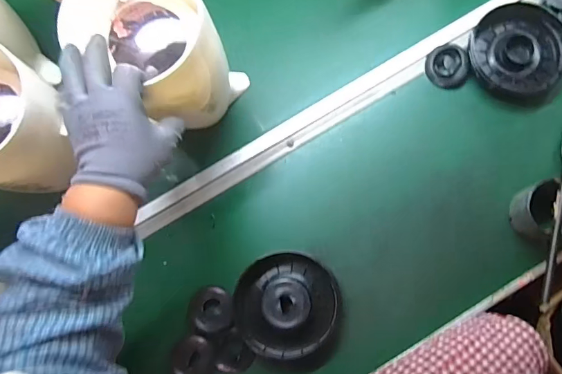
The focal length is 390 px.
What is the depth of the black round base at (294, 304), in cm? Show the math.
Edges: (291, 252), (291, 371)
Real size ≈ 15.7 cm
Size in the image = 371 - 252 = 119 px
Distance = focal length · real size / size in the image = 390 · 15.7 / 119 = 51.5 cm
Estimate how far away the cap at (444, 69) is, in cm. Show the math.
Edges: (448, 43), (448, 90)
Real size ≈ 6.7 cm
Size in the image = 90 - 43 = 47 px
Distance = focal length · real size / size in the image = 390 · 6.7 / 47 = 55.6 cm
